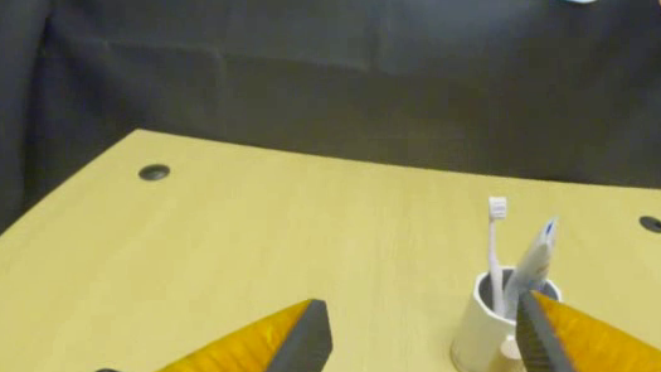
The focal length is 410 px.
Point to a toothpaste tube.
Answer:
(538, 257)

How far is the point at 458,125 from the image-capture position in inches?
28.58

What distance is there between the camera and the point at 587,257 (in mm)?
530

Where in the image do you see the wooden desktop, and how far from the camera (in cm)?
(189, 242), 53.0 cm

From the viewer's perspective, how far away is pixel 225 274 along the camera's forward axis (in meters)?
0.49

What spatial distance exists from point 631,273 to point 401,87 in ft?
1.80

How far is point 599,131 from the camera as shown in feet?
2.13

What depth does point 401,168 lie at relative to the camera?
2.550 ft

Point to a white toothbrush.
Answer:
(497,207)

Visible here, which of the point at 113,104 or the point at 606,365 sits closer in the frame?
the point at 606,365

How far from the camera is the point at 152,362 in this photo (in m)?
0.35

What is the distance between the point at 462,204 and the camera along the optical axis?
26.20 inches

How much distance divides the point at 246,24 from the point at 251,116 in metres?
0.22

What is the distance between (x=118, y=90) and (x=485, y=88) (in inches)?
34.59

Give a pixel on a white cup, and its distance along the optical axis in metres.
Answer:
(485, 333), 0.321 metres

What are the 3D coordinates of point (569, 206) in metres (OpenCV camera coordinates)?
(0.450, 0.055, 0.671)

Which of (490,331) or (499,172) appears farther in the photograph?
(499,172)

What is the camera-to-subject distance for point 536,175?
745 mm

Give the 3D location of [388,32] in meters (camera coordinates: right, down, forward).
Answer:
(0.094, -0.309, 0.663)

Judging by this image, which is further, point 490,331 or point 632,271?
point 632,271

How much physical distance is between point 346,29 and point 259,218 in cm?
40.7
